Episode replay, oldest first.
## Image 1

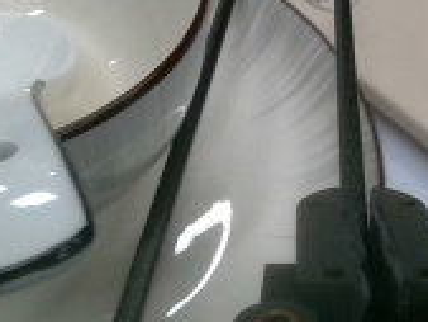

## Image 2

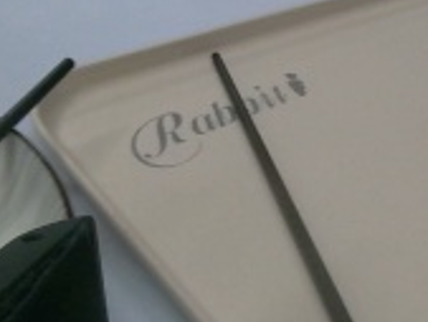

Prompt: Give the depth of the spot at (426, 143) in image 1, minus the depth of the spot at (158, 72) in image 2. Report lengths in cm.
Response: -8.9 cm

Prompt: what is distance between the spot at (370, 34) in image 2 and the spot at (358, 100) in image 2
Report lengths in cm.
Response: 7.3 cm

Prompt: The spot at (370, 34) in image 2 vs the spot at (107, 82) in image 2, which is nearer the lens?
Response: the spot at (107, 82) in image 2

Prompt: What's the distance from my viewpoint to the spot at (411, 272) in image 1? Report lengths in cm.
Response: 7.4 cm

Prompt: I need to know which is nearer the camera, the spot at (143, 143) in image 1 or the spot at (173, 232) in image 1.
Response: the spot at (143, 143) in image 1

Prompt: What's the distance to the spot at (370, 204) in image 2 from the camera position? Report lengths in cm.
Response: 22.5 cm

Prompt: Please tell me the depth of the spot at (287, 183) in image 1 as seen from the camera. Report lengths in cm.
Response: 17.2 cm

